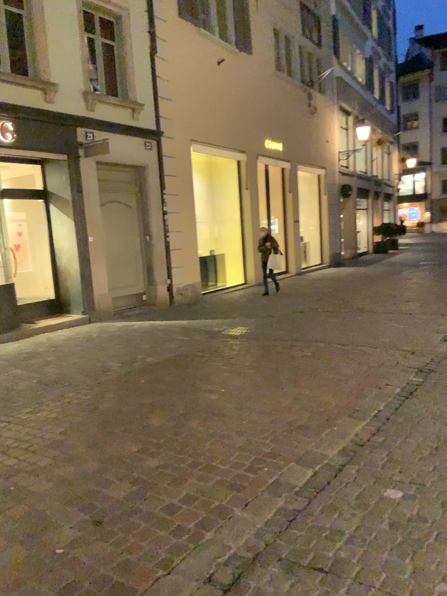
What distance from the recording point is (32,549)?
2221 mm

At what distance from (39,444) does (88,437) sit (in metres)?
0.33

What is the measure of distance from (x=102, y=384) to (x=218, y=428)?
1.67m

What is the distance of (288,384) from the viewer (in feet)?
14.7

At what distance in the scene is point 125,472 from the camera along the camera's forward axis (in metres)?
2.91

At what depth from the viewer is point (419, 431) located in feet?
10.9

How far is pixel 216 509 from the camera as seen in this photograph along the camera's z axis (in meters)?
2.47

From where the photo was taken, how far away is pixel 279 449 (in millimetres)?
3135

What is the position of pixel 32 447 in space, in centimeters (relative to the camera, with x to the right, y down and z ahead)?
(-130, 107, 338)

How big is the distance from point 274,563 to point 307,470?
84 centimetres

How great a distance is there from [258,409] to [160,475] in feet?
3.92

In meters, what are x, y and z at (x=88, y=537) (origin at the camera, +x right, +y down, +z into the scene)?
(-0.62, 1.14, 2.29)

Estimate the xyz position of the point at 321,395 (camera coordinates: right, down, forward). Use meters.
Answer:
(0.83, 0.87, 4.12)

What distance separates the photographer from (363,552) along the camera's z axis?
2070 millimetres

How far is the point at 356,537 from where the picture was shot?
217 cm

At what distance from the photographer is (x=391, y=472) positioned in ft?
9.02
